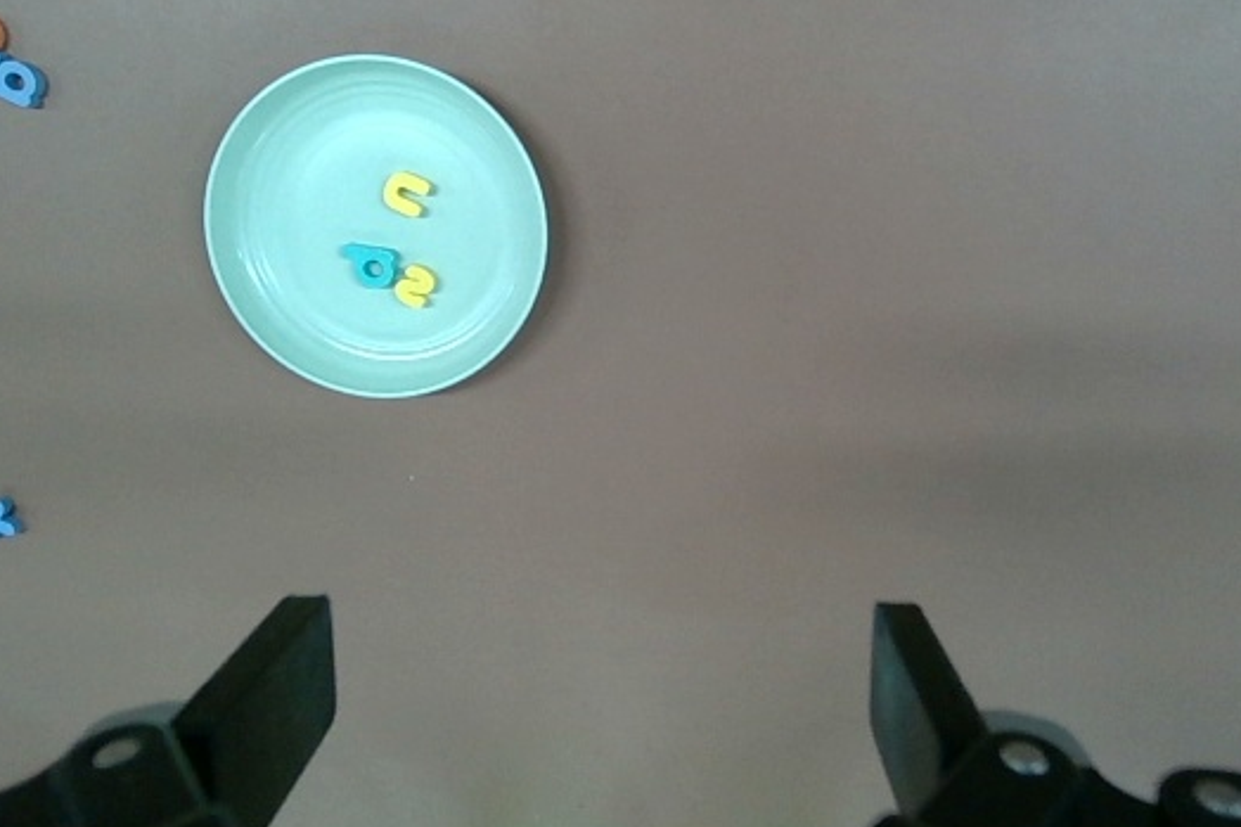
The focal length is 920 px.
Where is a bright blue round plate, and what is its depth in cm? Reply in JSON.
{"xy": [304, 164], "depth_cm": 53.8}
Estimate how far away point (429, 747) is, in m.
0.618
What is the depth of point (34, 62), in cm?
53.4
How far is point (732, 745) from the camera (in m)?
0.613
